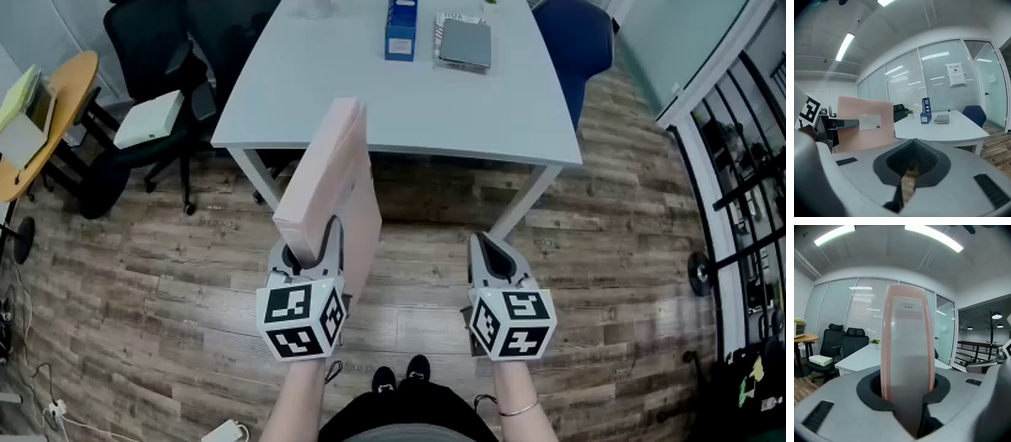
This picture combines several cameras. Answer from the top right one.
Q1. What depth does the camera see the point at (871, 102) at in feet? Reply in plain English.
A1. By my estimate, the point at (871, 102) is 0.9 feet from the camera.

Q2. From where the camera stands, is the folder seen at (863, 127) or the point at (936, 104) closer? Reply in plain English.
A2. Weighing the folder seen at (863, 127) against the point at (936, 104) for camera distance, the nearer is the folder seen at (863, 127).

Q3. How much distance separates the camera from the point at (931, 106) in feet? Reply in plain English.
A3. The point at (931, 106) sits 4.1 feet from the camera.

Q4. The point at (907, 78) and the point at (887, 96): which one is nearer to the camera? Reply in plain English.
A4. Out of the point at (907, 78) and the point at (887, 96), closest to the camera is the point at (907, 78).

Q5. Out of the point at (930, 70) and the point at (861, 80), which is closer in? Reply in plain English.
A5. Measured from the camera, the closer of the point at (930, 70) and the point at (861, 80) is the point at (930, 70).

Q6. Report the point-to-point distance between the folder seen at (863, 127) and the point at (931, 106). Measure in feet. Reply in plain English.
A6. Measured in 3D, the distance from the folder seen at (863, 127) to the point at (931, 106) is 4.2 feet.

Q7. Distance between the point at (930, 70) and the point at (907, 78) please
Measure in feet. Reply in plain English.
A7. The direct distance between the point at (930, 70) and the point at (907, 78) works out to 1.9 feet.

